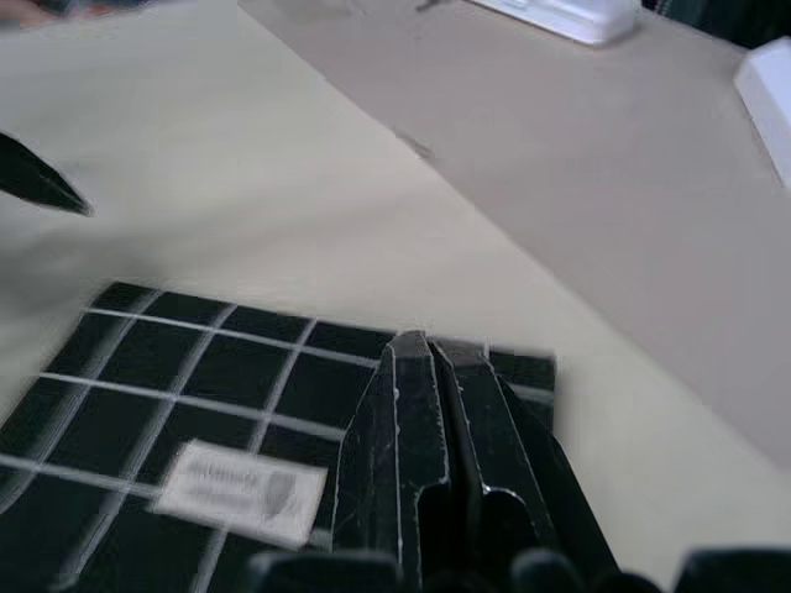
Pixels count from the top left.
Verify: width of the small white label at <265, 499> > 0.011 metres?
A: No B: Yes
B
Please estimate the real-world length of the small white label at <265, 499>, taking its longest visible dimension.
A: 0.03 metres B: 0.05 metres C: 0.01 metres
B
